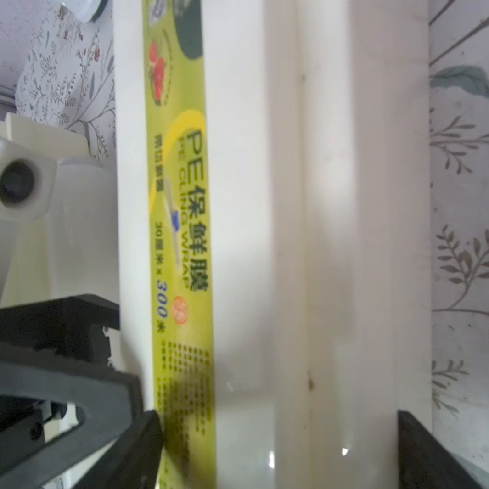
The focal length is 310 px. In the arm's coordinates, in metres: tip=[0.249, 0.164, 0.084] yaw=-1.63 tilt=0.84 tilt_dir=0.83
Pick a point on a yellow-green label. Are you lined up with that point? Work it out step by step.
Yellow-green label: at (171, 5)
Going straight down, the gripper lands at: (278, 431)
Offset right in the image ≈ -0.025 m
Offset up in the image ≈ 0.123 m
Image right, in the arm's axes = (cos(yaw), sin(yaw)) = (cos(-1.63), sin(-1.63)) = (-0.059, -0.998)
Image up, in the arm's axes = (-sin(yaw), cos(yaw)) = (0.998, -0.059)
Move = offset right × image right + offset up × image up = -0.025 × (-0.059, -0.998) + 0.123 × (0.998, -0.059) = (0.124, 0.018) m
Goal = tip + move = (0.249, 0.164) + (0.124, 0.018) = (0.373, 0.182) m
Distance to move = √(0.124² + 0.018²) = 0.125 m
Lined up (within 0.02 m)? 0.125 ≥ 0.02, so no
